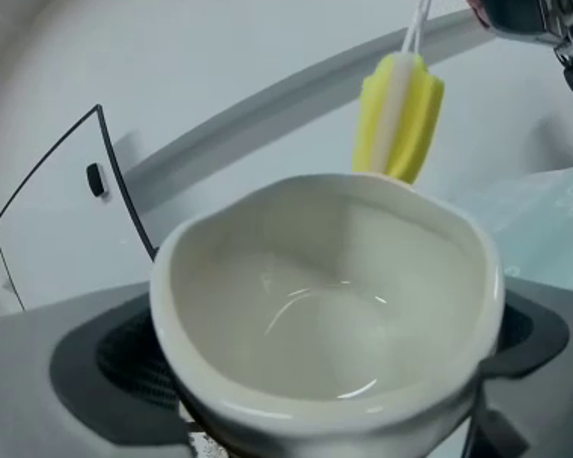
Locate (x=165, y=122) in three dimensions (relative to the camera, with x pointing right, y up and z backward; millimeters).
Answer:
(-528, 415, -857)

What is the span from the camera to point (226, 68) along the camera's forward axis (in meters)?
0.78

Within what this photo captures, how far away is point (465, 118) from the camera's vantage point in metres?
0.84

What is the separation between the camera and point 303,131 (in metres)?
0.95

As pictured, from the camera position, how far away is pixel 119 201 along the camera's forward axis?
30.79 inches

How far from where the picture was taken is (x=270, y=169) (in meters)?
1.01

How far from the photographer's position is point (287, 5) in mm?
684

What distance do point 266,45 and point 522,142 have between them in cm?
148.5

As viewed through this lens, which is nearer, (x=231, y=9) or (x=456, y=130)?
(x=231, y=9)

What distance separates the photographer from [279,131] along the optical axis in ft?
3.16

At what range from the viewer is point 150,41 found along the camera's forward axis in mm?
780

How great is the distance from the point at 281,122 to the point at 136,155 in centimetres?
66.3

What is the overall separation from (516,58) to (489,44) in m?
0.23

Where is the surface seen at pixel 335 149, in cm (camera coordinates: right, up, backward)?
(21.5, 35.0, -95.5)

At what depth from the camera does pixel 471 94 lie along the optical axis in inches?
31.55

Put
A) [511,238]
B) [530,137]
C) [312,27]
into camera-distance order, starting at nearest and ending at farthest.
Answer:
[511,238] < [312,27] < [530,137]

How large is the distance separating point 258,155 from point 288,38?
1.747 feet

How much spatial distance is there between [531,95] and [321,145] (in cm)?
137.8

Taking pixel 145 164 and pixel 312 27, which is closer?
pixel 312 27

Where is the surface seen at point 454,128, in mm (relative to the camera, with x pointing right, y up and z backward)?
(834, 464, -862)

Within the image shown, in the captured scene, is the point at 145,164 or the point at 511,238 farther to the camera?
the point at 145,164

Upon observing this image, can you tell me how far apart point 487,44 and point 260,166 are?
4.919ft

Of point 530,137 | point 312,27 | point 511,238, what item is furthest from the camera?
point 530,137
